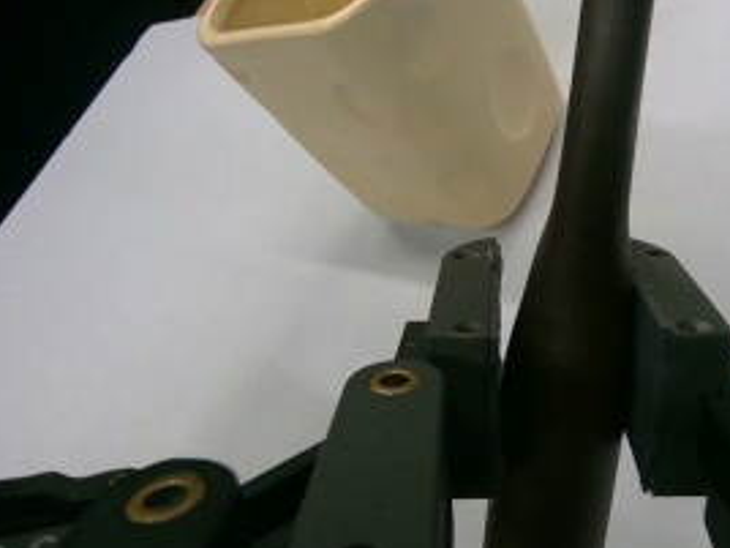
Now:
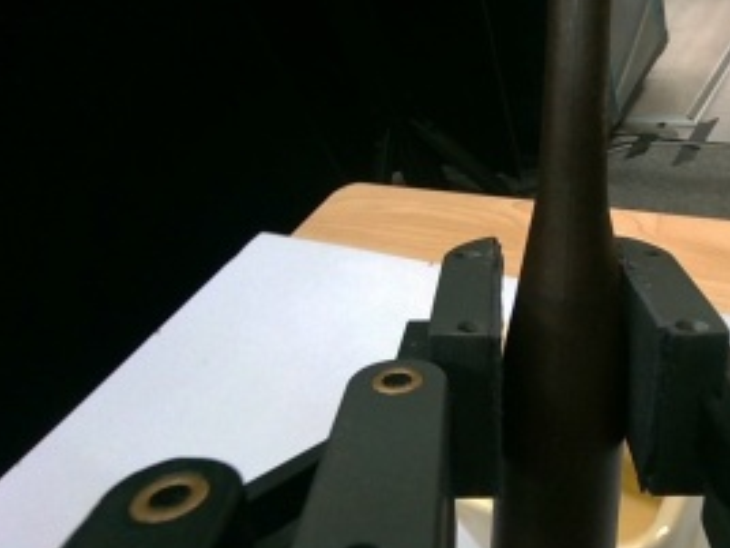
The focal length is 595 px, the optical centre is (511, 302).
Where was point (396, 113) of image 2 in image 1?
out of view
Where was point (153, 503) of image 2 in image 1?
on the gripper
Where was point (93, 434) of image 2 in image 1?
[30, 224]
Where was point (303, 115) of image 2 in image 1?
out of view
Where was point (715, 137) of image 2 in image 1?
out of view
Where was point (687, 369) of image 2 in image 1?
on the gripper
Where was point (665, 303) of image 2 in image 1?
on the gripper
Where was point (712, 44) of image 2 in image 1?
out of view
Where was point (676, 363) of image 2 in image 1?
on the gripper
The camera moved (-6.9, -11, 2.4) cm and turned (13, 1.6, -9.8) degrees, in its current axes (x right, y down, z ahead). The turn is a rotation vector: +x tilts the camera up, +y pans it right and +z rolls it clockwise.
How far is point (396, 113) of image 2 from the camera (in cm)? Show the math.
Same point in image 1: out of view, so can't triangulate
Estimated depth ≈ 137.0 cm
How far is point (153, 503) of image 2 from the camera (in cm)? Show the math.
Same point in image 1: it moves with the camera, so can't triangulate
Estimated depth ≈ 6.0 cm
